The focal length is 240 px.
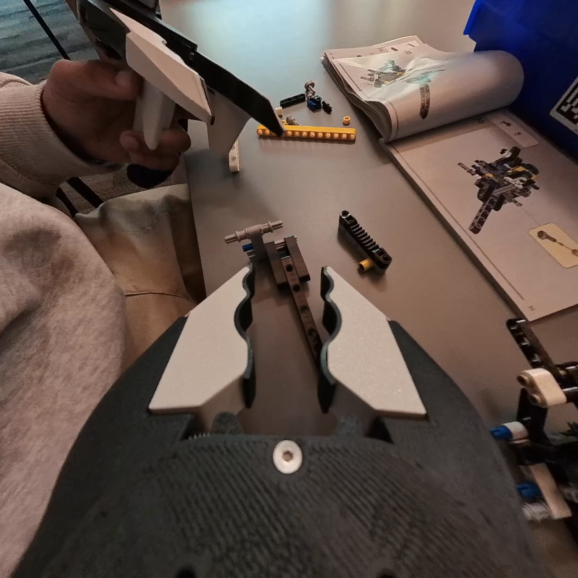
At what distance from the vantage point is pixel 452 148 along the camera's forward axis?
0.728 feet

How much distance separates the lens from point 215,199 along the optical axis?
0.741 ft

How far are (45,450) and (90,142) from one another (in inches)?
9.36

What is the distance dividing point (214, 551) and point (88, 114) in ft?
0.924

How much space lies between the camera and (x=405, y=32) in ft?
1.068

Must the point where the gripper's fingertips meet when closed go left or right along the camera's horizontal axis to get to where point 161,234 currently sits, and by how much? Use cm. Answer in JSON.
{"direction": "left", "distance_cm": 13.3}

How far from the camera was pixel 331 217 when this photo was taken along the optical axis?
20.6 centimetres

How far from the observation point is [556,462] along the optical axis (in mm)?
107

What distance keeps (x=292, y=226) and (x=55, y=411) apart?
0.626 feet

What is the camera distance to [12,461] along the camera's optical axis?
121 mm

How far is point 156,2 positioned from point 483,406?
37.3cm

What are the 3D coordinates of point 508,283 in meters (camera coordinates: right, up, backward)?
(0.149, 0.004, -0.164)

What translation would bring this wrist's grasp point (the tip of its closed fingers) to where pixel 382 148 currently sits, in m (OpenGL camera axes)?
(0.091, 0.122, -0.083)

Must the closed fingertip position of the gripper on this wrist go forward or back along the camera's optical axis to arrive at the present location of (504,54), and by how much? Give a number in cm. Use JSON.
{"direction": "forward", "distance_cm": 6.7}

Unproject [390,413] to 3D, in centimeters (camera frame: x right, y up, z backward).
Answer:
(2.6, -3.2, -6.2)

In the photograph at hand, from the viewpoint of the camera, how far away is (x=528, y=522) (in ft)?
0.381

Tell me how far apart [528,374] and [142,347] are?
23.5 cm

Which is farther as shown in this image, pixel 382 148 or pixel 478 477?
pixel 382 148

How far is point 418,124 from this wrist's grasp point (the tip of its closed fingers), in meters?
0.190

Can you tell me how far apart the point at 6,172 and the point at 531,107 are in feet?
1.613

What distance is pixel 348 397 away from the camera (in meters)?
0.068

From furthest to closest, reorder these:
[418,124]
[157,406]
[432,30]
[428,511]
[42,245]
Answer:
[432,30] > [418,124] > [42,245] > [157,406] > [428,511]

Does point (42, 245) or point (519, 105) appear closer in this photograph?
point (42, 245)

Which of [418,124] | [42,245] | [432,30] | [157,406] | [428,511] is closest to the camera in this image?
[428,511]

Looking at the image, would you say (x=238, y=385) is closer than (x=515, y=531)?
No

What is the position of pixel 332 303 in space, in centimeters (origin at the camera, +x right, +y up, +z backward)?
(1.8, -0.6, -10.1)

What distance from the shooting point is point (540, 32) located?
20.0 centimetres
